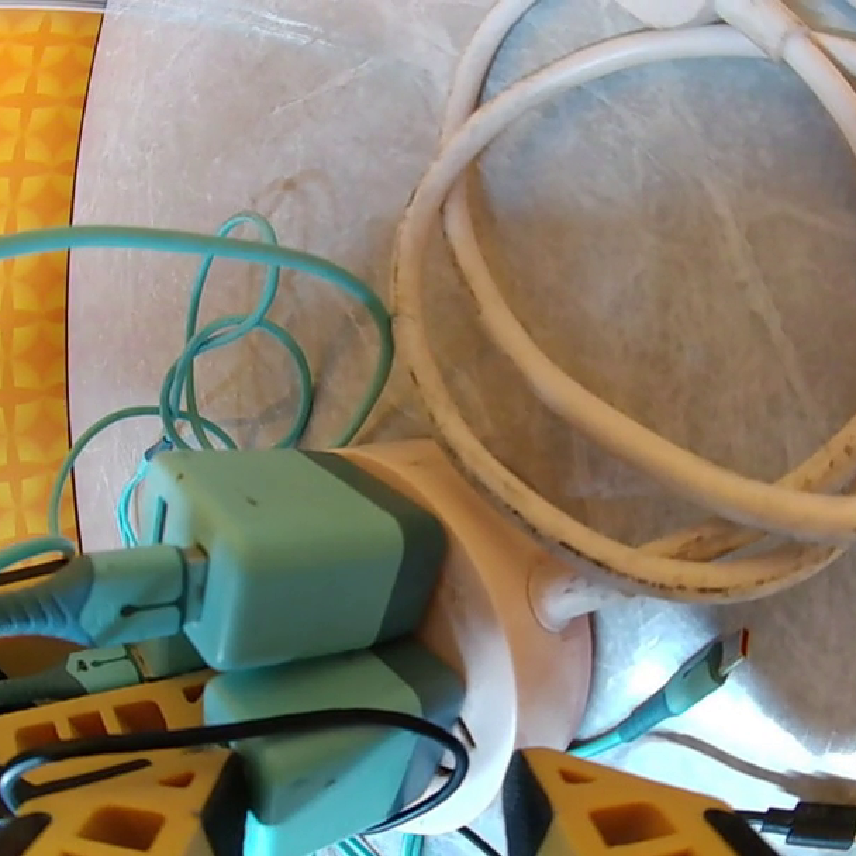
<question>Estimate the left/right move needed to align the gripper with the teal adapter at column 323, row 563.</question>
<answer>left: 11 mm</answer>
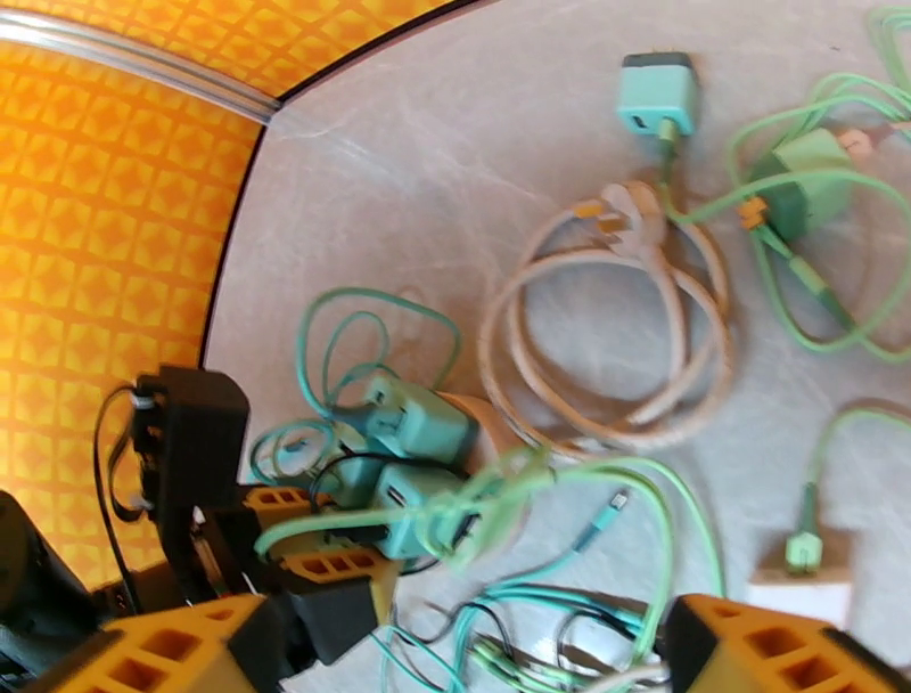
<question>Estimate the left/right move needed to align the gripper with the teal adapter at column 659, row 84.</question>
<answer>right: 94 mm</answer>
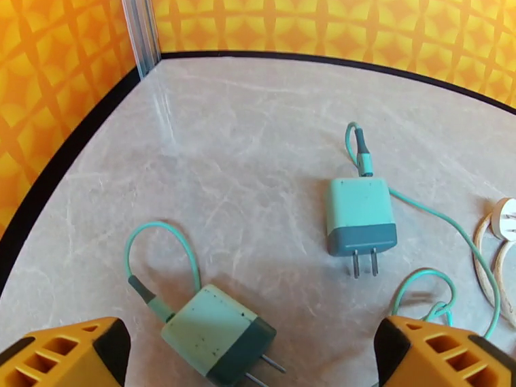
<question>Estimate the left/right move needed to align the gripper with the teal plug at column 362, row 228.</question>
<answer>right: 64 mm</answer>
